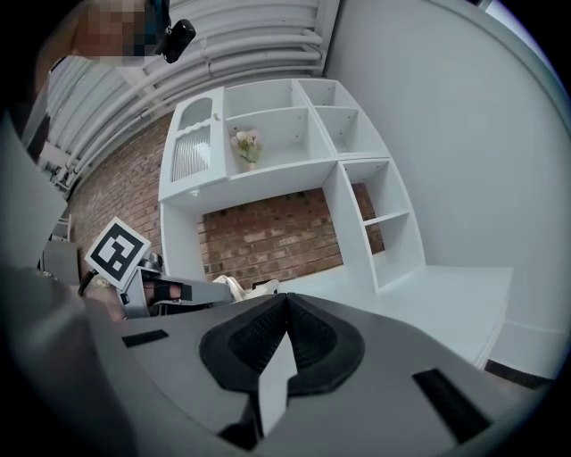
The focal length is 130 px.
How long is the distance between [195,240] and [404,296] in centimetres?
88.8

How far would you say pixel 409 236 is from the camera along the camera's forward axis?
47.7 cm

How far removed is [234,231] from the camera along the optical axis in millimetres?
718

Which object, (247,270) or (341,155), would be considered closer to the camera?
(341,155)

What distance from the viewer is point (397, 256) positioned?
56.0cm

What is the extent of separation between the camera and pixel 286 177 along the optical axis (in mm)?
521

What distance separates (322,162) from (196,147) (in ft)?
1.67

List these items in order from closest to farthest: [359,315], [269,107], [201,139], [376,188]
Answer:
[359,315]
[201,139]
[376,188]
[269,107]

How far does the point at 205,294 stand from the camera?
15.1cm

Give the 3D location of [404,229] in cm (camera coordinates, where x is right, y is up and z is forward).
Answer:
(53.2, -1.2, 49.6)

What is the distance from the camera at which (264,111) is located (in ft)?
1.63

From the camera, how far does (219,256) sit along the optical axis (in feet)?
2.27

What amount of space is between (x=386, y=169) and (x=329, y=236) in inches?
17.75

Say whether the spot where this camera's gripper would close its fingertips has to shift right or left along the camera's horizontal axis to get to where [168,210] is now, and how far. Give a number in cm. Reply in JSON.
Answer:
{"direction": "left", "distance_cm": 46.7}

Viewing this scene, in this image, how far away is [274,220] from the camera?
2.417 ft

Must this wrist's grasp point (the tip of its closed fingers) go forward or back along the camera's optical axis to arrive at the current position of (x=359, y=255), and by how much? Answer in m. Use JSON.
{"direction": "forward", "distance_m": 0.373}

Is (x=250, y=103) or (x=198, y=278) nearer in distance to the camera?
(x=198, y=278)

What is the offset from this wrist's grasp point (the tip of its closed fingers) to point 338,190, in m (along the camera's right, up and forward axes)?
(0.220, 0.204, 0.420)

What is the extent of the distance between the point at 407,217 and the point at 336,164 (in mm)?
386

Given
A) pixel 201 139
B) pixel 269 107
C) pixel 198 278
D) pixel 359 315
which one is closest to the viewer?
pixel 359 315

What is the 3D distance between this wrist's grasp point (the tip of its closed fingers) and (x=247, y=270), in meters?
0.64

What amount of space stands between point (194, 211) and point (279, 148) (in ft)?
1.93

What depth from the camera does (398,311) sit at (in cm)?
26.8

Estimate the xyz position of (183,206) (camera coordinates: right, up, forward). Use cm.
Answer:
(-45.3, 9.0, 50.1)

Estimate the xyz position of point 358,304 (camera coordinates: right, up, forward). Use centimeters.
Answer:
(23.7, -25.9, 38.2)

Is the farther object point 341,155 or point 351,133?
point 351,133

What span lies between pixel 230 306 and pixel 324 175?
1.997ft
